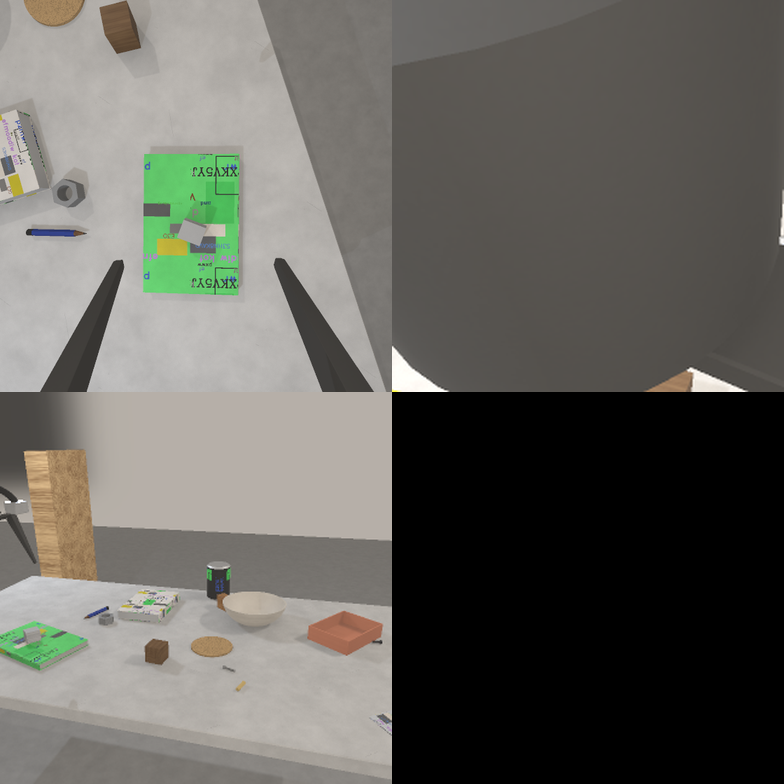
Check whether the distance from the camera to the book at (198, 201) is below 20 centimetres. Yes or no?
=> no
So how far away from us is the nut at (61, 193) in this picture?
=> around 33.4 centimetres
Say which is nearer to the lens: the pencil at (53, 232) or the block at (192, 231).
=> the block
Am I right that the surface at (211, 13) is closer to the camera than the surface at (292, 34), or not? Yes or no?
=> yes
Find the distance between the cube at (120, 26) and the camera.
=> around 29.8 centimetres
